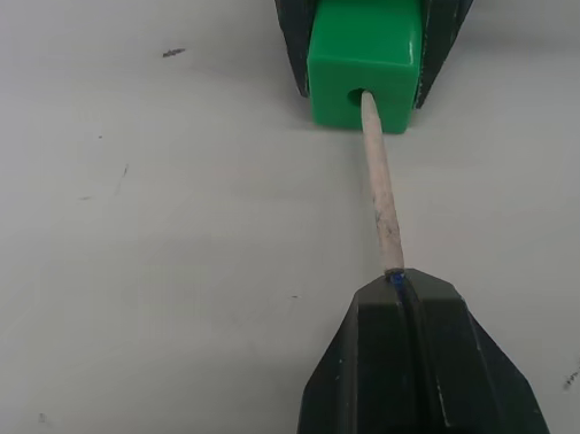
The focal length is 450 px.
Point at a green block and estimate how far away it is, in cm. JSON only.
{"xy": [366, 29], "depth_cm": 12.1}
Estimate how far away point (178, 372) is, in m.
0.11
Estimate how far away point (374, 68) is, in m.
0.12
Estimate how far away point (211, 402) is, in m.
0.11
